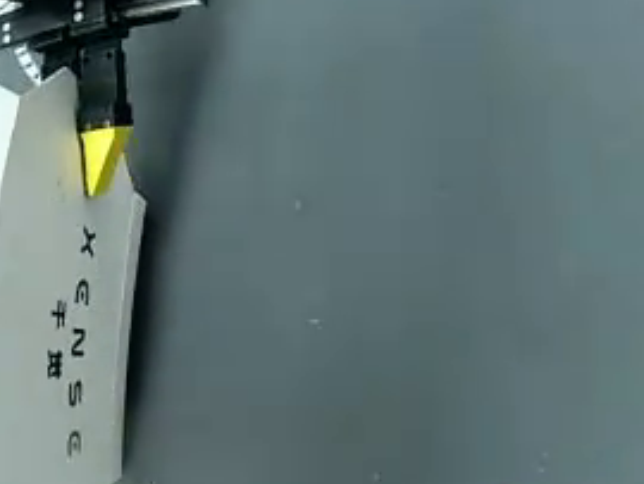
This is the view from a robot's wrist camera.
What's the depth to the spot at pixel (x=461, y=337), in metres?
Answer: 0.327 m
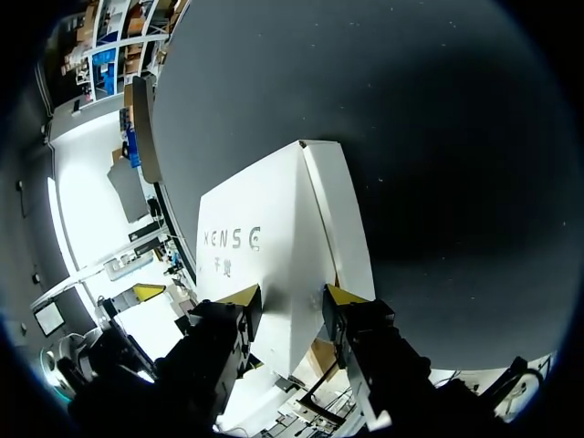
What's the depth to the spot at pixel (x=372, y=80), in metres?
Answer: 0.090 m
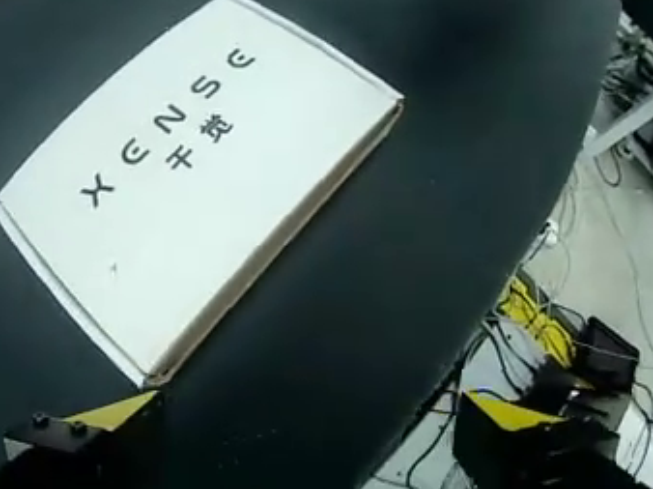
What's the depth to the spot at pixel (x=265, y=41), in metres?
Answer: 0.218 m
